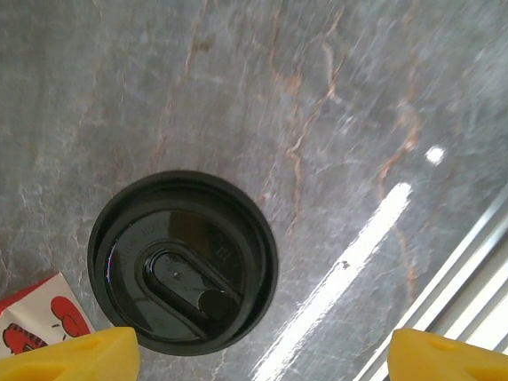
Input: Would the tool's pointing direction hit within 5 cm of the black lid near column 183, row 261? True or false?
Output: True
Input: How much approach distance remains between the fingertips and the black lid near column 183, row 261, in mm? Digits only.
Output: 57
